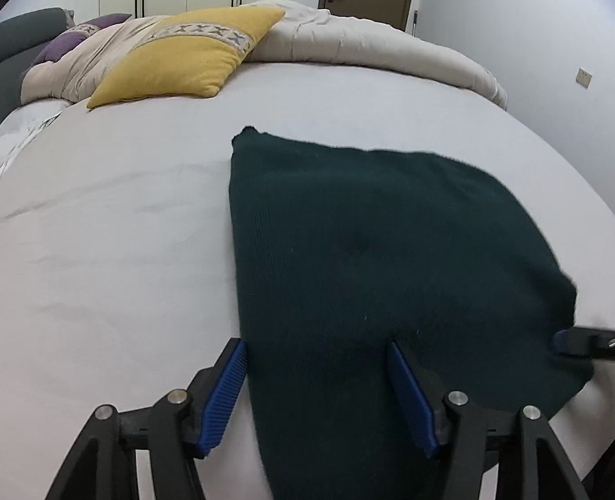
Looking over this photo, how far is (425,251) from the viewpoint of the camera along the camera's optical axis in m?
0.147

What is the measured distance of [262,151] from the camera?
0.207 metres

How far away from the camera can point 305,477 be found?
0.079 m

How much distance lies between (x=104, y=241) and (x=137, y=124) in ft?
0.943

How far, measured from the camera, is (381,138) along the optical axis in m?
0.328

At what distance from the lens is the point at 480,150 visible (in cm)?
35.4

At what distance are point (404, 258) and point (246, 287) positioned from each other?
85 mm

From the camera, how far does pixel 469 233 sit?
0.161 m

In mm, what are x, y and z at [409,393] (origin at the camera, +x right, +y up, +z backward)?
(34, -47, -78)

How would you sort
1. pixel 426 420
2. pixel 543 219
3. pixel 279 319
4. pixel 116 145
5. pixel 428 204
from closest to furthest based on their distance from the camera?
pixel 426 420 < pixel 279 319 < pixel 428 204 < pixel 543 219 < pixel 116 145

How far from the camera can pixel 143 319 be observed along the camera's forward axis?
141 millimetres

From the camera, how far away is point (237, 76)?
535 millimetres

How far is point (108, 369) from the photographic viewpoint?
11.6cm

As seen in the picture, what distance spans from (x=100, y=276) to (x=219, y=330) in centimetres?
10.9

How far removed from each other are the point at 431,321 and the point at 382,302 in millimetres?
27

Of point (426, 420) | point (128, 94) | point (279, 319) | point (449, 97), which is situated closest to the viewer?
point (426, 420)

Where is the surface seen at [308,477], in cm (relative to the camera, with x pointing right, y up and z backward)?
(0.0, -8.7, -7.9)

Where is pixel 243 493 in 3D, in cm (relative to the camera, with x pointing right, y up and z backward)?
(-3.0, -10.7, -8.4)

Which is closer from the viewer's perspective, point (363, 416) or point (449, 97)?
point (363, 416)

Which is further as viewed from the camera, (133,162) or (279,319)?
(133,162)

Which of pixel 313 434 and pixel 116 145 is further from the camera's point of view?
pixel 116 145

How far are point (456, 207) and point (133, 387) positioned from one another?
0.774ft

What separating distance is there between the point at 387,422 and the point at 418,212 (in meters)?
0.125
